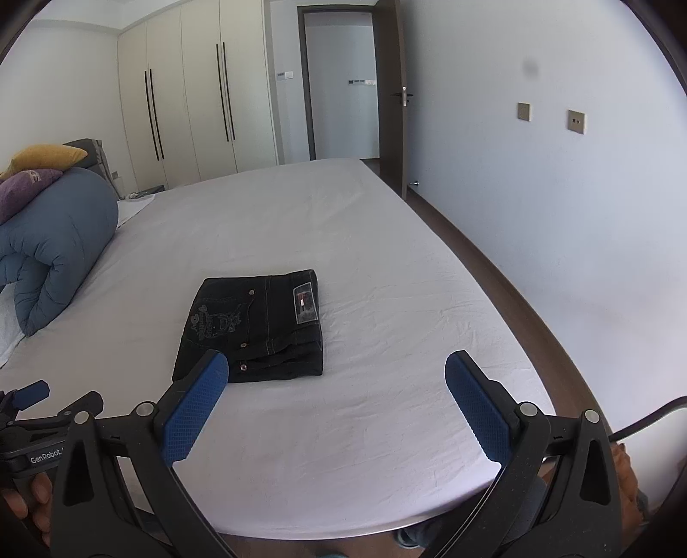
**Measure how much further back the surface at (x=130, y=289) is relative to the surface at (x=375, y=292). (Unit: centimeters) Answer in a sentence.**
The surface at (x=130, y=289) is farther by 8.3 centimeters.

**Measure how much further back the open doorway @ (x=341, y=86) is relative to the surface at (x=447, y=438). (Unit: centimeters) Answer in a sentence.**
The open doorway @ (x=341, y=86) is farther by 259.1 centimeters.

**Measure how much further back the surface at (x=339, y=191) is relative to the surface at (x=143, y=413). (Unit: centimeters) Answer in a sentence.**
The surface at (x=339, y=191) is farther by 98.9 centimeters.

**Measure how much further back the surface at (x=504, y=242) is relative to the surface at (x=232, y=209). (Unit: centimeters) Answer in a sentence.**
The surface at (x=504, y=242) is farther by 36.9 centimeters.

